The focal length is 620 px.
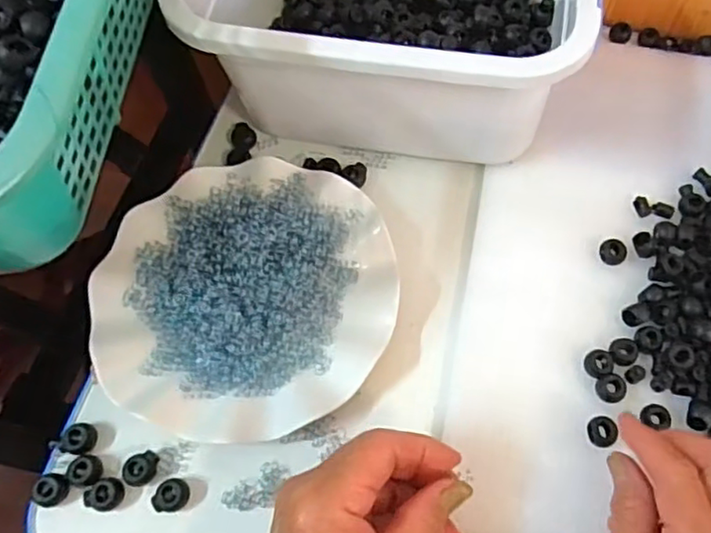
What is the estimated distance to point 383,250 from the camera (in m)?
0.403

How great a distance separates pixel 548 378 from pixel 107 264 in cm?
28.3

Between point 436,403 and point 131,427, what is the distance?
18.4cm

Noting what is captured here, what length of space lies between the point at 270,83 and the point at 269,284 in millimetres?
138

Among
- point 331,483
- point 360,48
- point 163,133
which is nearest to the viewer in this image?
point 331,483

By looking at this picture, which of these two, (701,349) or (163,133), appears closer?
(701,349)

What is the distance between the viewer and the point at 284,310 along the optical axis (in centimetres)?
39.2

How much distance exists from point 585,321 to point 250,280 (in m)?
0.213

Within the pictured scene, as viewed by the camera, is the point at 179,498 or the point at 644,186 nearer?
the point at 179,498

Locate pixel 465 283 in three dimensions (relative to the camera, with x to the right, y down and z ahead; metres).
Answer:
(0.074, 0.011, 0.410)

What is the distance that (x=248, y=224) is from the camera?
15.92 inches

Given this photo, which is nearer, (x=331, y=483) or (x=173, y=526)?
(x=331, y=483)

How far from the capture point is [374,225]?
41.0 cm

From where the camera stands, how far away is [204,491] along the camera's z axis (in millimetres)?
374

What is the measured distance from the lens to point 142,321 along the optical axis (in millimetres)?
403

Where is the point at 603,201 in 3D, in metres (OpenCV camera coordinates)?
(0.176, -0.046, 0.421)

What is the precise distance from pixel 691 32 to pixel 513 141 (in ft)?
0.675

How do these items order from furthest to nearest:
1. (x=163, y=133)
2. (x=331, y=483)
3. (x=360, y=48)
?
(x=163, y=133) > (x=360, y=48) > (x=331, y=483)

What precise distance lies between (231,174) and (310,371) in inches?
5.89

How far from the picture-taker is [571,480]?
1.152 ft

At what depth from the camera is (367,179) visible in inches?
17.78

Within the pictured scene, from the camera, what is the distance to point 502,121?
0.396m

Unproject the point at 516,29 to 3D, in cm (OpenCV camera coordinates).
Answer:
(11.6, -16.9, 43.2)
